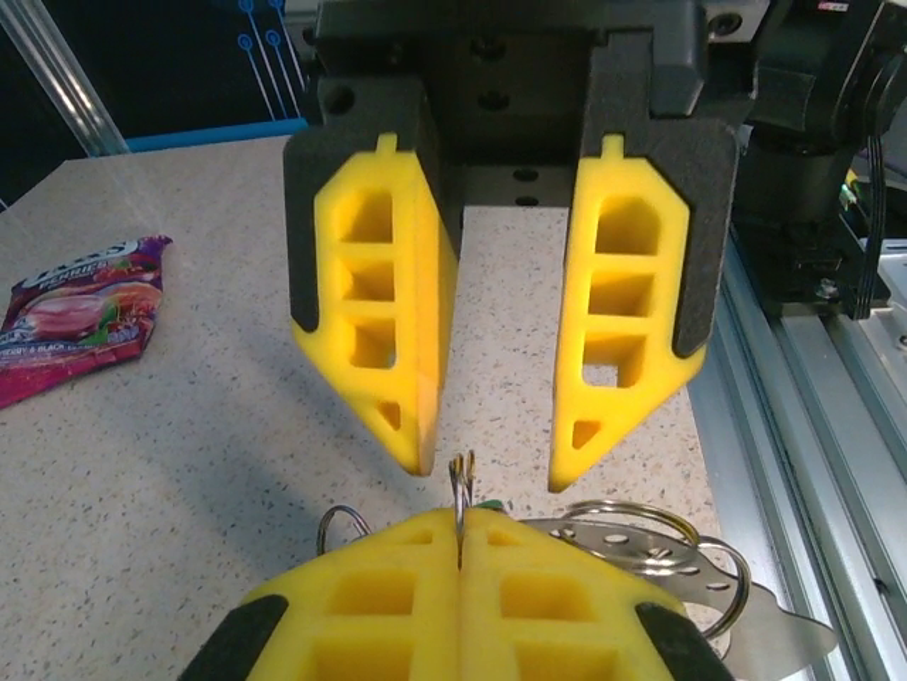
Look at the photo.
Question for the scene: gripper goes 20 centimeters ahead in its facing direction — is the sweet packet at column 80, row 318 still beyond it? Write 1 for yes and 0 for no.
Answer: 1
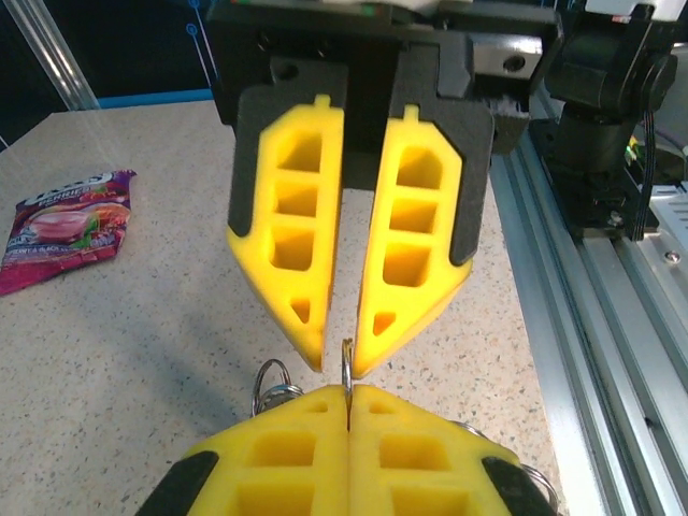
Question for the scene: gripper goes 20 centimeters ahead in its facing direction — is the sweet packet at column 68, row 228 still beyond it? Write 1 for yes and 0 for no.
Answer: 1
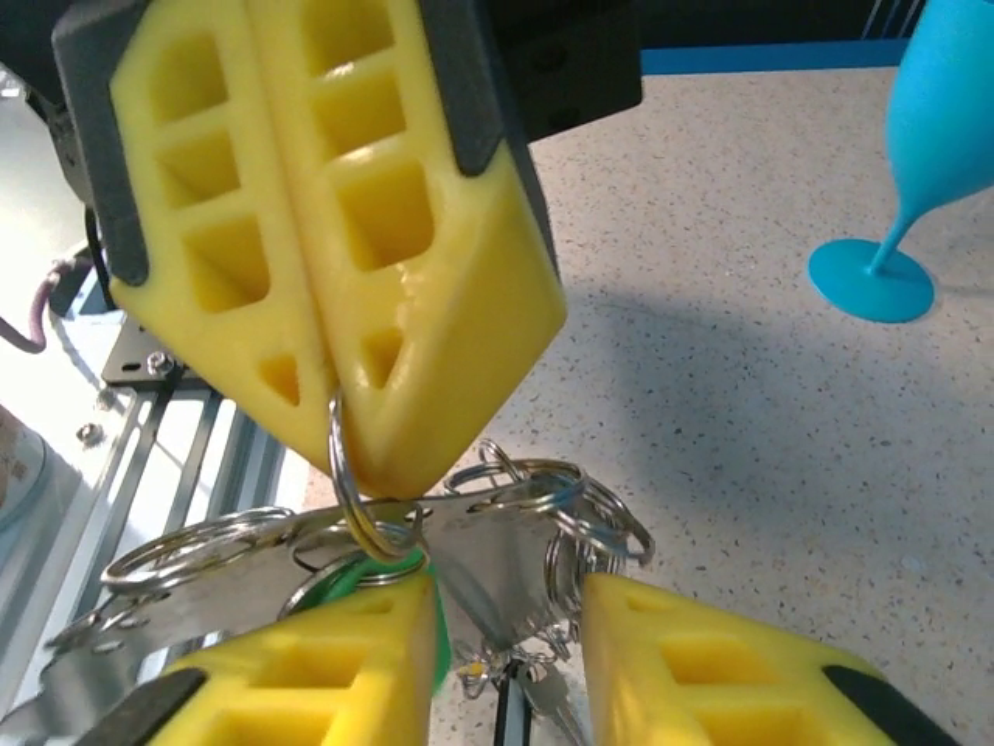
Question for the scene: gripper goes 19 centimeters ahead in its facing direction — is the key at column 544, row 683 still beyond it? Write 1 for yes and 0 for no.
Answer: 0
